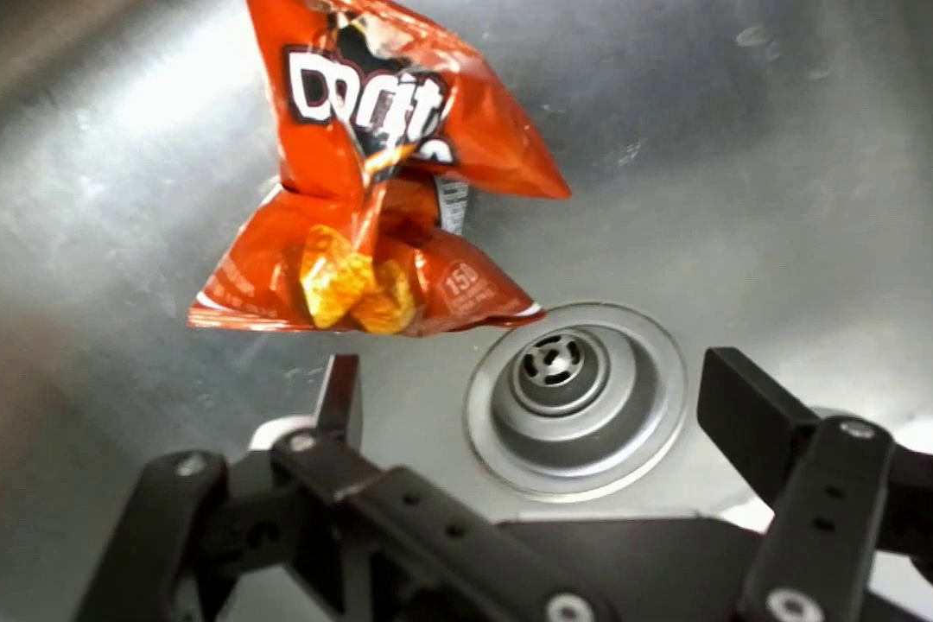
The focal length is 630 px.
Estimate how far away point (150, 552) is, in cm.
8.8
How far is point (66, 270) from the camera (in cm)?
25.9
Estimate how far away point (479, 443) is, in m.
0.316
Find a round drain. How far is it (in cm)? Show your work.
Position in the image: (576, 390)
Edges: (479, 456), (677, 350)
Span in pixels = sqrt((677 - 479)^2 + (456 - 350)^2) = 225 px
True span: about 10.9 cm
Depth = focal length * true span / span in pixels = 630 * 10.9 / 225 = 30.5 cm
